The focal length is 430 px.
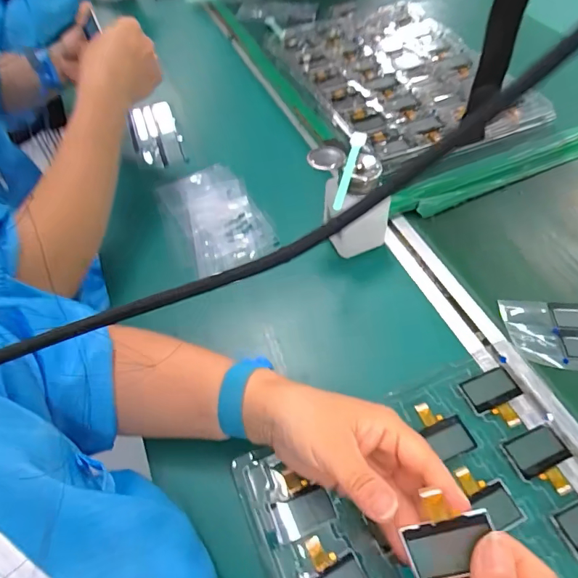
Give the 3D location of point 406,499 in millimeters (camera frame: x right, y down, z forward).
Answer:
(76, 136, 278)

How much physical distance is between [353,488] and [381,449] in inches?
1.34

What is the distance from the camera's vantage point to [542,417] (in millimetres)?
358

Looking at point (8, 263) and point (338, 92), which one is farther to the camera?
point (338, 92)

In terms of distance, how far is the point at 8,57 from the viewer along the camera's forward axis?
2.052 feet

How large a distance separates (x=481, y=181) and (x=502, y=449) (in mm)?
316

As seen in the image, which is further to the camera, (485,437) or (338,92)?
(338,92)

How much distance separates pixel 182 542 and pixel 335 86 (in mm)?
580

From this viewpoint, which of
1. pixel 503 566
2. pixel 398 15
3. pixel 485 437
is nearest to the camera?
pixel 503 566

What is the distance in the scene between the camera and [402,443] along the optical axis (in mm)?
265

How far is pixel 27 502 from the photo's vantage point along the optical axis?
0.220 m

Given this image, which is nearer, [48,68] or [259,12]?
[48,68]

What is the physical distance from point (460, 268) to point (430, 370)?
14.4 centimetres

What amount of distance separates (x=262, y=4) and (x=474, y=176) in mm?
539

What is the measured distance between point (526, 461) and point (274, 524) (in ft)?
0.662

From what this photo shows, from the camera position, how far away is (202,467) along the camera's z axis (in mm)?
353

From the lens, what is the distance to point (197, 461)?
0.356m

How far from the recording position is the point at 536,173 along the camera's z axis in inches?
21.19

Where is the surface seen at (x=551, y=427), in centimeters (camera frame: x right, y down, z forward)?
(21.5, 11.3, 35.3)

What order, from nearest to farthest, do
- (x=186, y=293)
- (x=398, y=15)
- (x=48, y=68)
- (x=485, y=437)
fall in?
(x=186, y=293)
(x=485, y=437)
(x=48, y=68)
(x=398, y=15)

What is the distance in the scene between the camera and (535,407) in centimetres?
36.3

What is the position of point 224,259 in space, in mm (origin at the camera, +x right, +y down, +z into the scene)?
(-71, -33, 480)

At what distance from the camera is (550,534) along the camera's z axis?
0.308 metres
